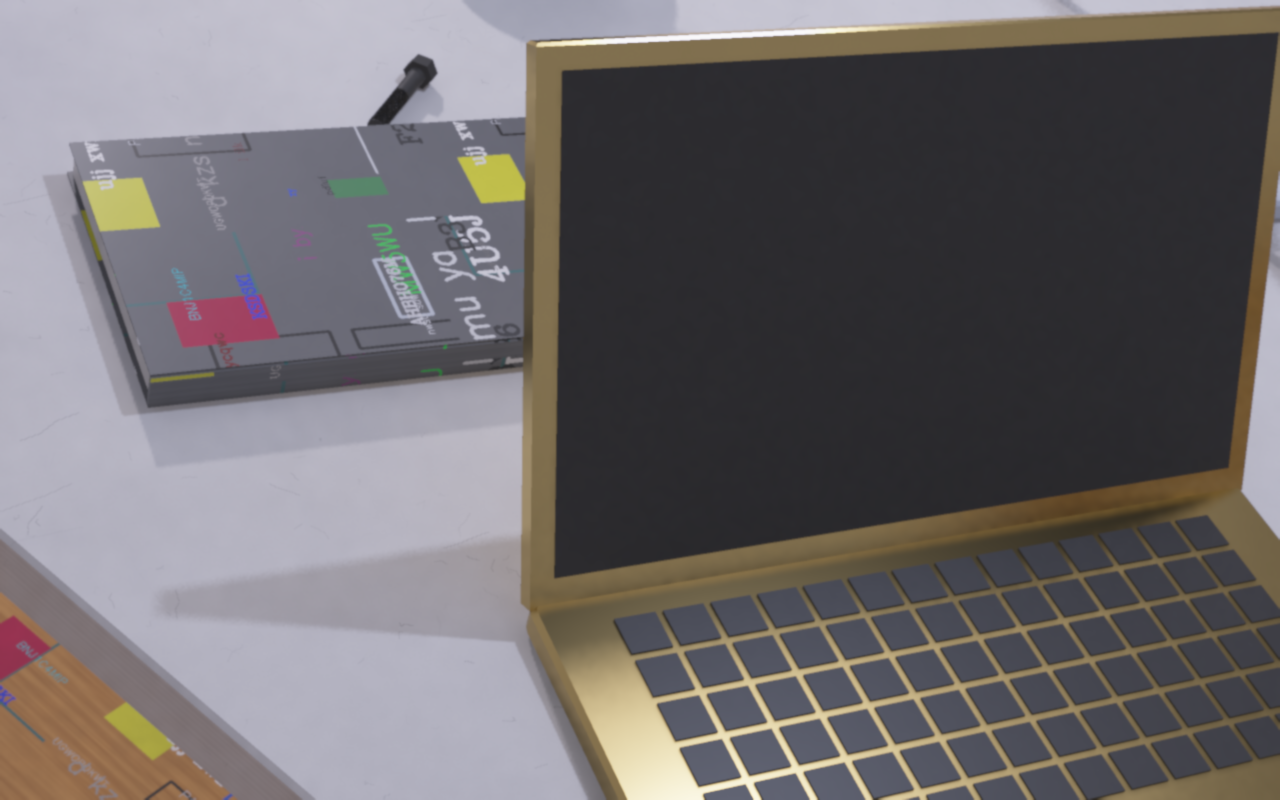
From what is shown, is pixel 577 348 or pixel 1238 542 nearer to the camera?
pixel 577 348

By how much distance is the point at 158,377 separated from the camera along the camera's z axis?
787 millimetres

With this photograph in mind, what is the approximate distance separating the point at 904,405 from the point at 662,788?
0.585ft

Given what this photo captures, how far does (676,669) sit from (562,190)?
0.552 ft

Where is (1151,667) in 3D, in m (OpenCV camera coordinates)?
(0.187, 0.098, 0.796)

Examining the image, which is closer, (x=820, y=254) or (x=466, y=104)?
(x=820, y=254)

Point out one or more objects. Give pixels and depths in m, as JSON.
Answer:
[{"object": "book", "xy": [310, 254], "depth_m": 0.855}]

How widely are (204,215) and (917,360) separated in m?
0.287

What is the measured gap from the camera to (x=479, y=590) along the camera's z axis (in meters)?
0.766

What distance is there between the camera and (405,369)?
2.734 feet

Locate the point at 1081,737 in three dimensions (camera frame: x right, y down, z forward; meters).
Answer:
(0.155, 0.118, 0.762)

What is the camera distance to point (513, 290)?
867 mm

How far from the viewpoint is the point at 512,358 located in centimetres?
85.2

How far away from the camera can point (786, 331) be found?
0.764 metres

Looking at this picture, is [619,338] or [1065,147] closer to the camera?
[619,338]

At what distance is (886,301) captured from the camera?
2.557 ft

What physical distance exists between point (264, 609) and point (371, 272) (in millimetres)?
170

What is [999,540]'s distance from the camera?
829mm
